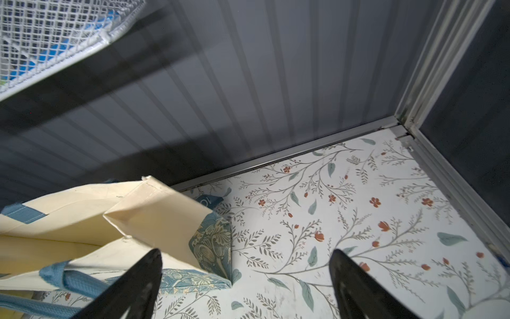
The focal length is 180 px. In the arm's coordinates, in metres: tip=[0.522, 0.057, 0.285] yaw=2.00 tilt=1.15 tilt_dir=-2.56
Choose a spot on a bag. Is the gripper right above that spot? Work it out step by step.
Bag: pixel (66, 230)
Where the gripper would land: (297, 291)
Error right in the image ≈ -0.395 m
Error up in the image ≈ 0.079 m
Image right, in the arm's axes = (cos(yaw), sin(yaw)) = (cos(2.00), sin(2.00)) = (-0.416, 0.909)
Image up, in the arm's axes = (-sin(yaw), cos(yaw)) = (-0.909, -0.416)
Move = error right · image right + error up · image up = -0.395 · (-0.416, 0.909) + 0.079 · (-0.909, -0.416) = (0.093, -0.392) m
Goal = tip + move = (0.522, 0.057) + (0.093, -0.392) = (0.615, -0.335) m
Distance to move = √(0.093² + (-0.392)²) = 0.403 m
Lined up (within 0.02 m)? 0.403 ≥ 0.02, so no
